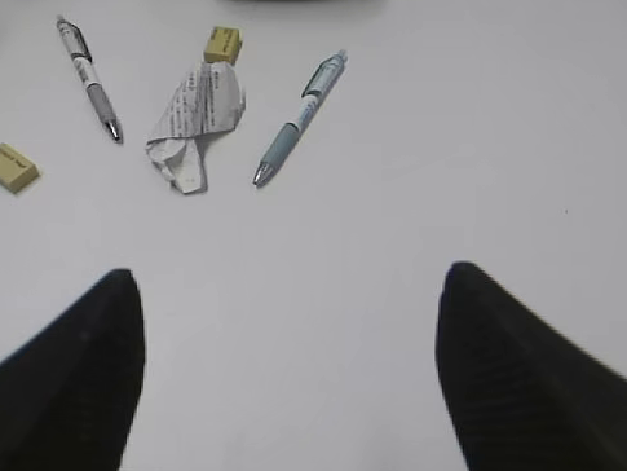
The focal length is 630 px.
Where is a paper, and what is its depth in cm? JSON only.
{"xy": [208, 101], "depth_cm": 42.9}
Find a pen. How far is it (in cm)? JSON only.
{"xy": [331, 69], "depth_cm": 47.7}
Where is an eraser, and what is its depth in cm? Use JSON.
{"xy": [4, 163], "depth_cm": 41.0}
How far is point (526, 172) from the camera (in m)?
0.426
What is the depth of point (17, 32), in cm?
50.4
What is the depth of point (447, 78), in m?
0.482
